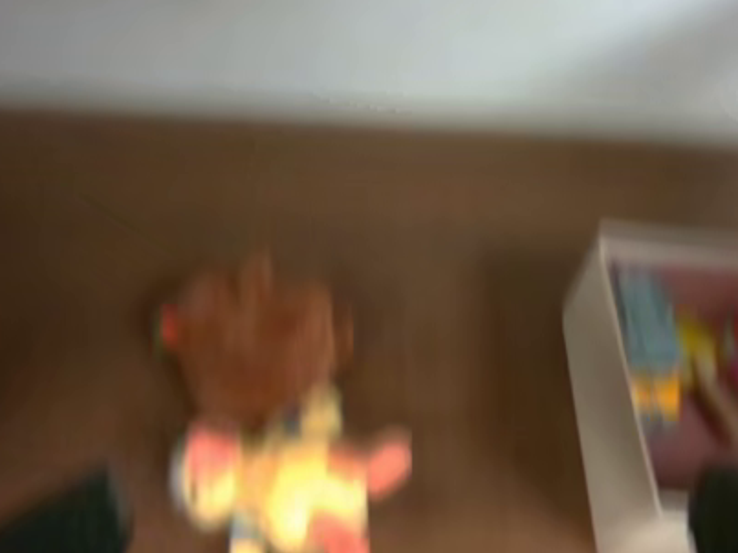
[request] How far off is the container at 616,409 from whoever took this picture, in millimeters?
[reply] 349 mm.
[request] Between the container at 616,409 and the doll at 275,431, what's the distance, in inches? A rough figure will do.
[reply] 8 in.
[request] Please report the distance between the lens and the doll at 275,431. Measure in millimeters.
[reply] 374 mm.
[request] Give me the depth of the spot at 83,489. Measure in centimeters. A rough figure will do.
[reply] 9 cm.
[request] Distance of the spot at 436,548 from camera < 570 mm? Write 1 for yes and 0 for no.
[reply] 1
